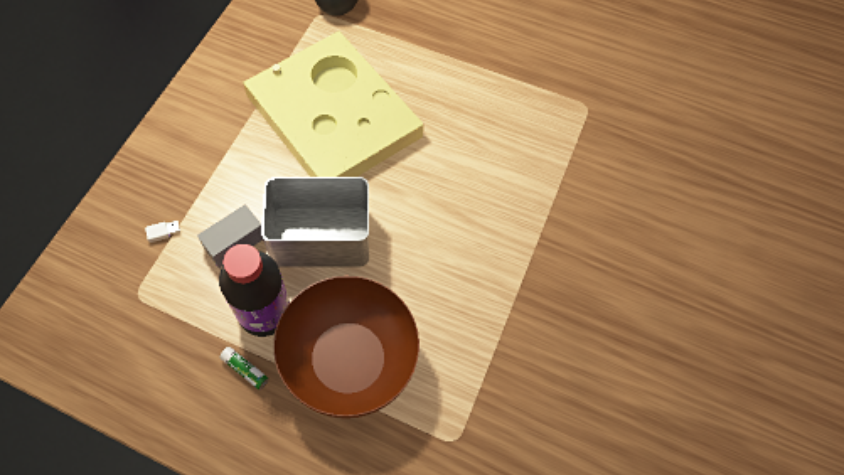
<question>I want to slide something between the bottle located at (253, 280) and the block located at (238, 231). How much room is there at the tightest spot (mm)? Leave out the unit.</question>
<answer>39</answer>
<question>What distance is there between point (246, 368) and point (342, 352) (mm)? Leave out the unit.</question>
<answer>91</answer>
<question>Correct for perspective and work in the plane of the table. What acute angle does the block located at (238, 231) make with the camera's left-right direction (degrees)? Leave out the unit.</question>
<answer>40</answer>
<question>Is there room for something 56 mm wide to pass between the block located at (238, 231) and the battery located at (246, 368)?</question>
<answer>Yep</answer>
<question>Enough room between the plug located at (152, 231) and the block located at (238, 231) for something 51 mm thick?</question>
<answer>Nope</answer>
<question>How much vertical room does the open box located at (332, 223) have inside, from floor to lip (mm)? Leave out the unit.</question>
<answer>58</answer>
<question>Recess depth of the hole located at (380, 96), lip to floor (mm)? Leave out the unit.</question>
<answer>3</answer>
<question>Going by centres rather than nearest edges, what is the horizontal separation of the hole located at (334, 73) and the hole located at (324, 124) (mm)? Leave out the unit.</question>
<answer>70</answer>
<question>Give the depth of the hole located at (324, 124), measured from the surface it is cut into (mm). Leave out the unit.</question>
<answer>8</answer>
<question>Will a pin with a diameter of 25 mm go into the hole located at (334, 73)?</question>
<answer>Yep</answer>
